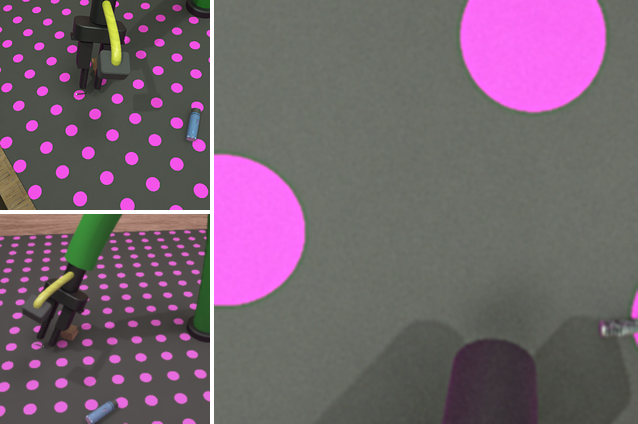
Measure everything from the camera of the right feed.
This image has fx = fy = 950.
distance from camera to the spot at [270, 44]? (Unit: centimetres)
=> The spot at [270, 44] sits about 15.3 cm away.
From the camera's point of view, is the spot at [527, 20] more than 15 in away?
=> Nope.
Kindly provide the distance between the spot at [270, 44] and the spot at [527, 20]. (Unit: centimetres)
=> Around 4.0 cm, point to point.
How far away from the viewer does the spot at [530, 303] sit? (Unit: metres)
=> Maybe 0.167 m.
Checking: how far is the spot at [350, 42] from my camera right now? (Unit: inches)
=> The depth is 6.1 in.
